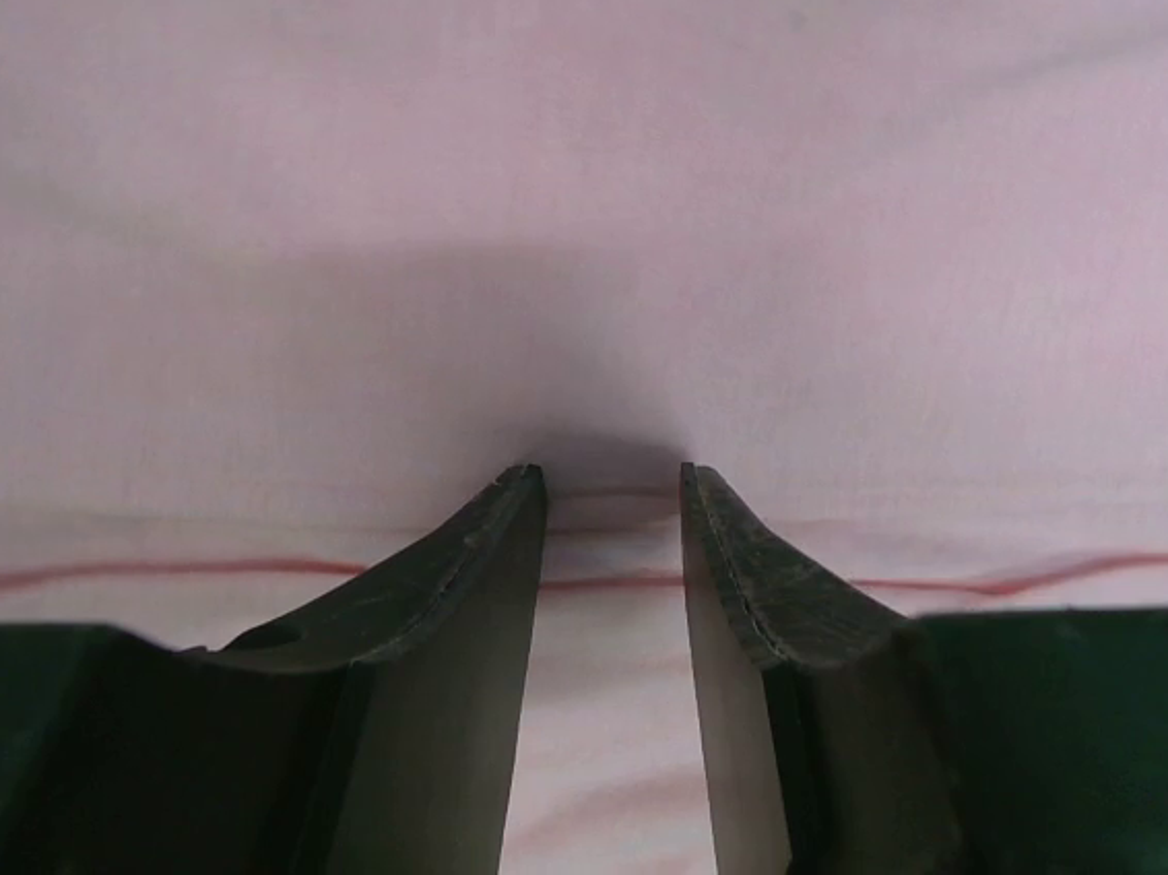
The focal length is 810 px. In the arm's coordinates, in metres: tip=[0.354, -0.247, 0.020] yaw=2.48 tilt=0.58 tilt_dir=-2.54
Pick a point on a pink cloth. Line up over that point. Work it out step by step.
Pink cloth: pixel (871, 203)
Spot straight below the gripper: (606, 469)
Gap right in the picture ~ 0.048 m
Gap up in the picture ~ 0.049 m
Picture right, in the arm's axes = (cos(yaw), sin(yaw)) = (cos(2.48), sin(2.48)) = (-0.789, 0.614)
Picture up, in the arm's axes = (-sin(yaw), cos(yaw)) = (-0.614, -0.789)
Move = gap right * picture right + gap up * picture up = 0.048 * (-0.789, 0.614) + 0.049 * (-0.614, -0.789) = (-0.068, -0.009) m
Target = tip + move = (0.354, -0.247) + (-0.068, -0.009) = (0.286, -0.256) m
Length of the move = sqrt((-0.068)**2 + (-0.009)**2) = 0.069 m
Already lined up (within 0.02 m)? 0.069 >= 0.02, so no
